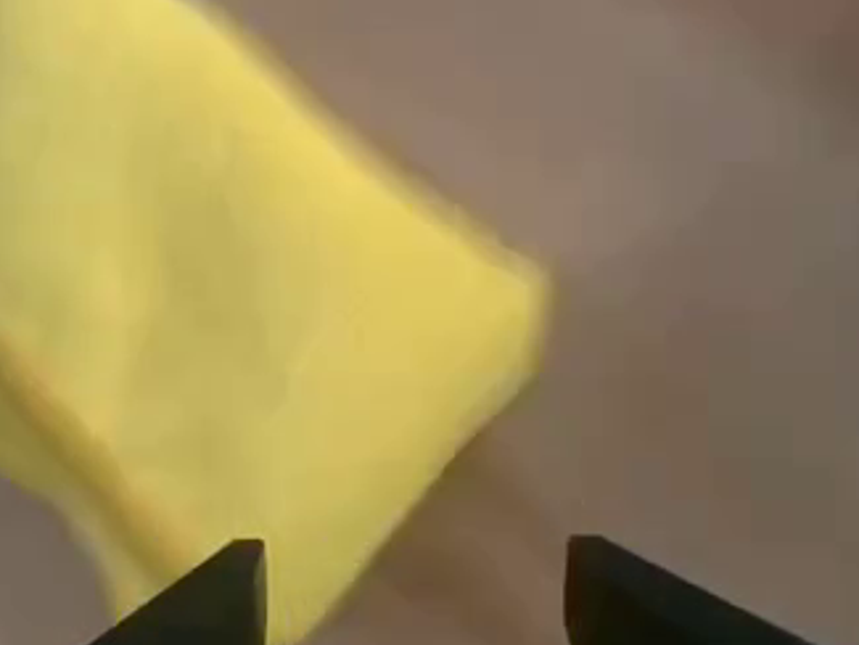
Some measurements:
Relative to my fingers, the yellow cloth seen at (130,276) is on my left.
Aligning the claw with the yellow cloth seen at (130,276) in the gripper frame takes 0.053 m left and 0.024 m up.
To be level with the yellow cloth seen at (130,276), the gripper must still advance 0.079 m.
